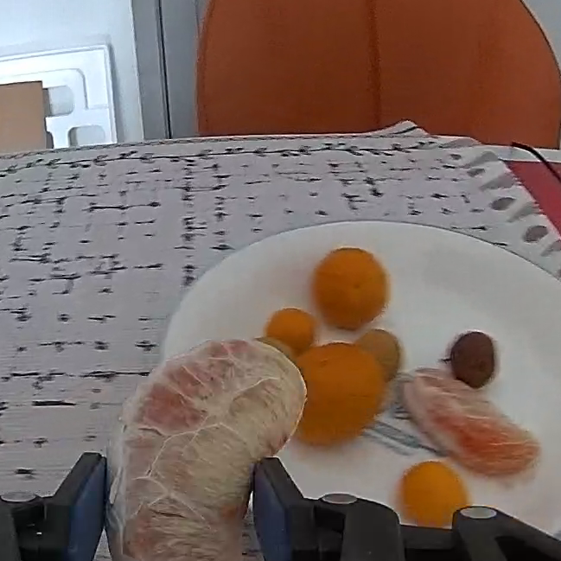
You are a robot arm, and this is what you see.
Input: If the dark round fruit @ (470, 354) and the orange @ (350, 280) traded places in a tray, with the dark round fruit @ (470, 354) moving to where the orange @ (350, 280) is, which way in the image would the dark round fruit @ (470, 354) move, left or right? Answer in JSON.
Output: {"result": "left"}
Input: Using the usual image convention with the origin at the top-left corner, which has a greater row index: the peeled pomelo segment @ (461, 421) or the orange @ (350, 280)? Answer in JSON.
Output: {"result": "the peeled pomelo segment"}
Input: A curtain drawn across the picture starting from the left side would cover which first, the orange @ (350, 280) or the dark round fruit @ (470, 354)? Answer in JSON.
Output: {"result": "the orange"}
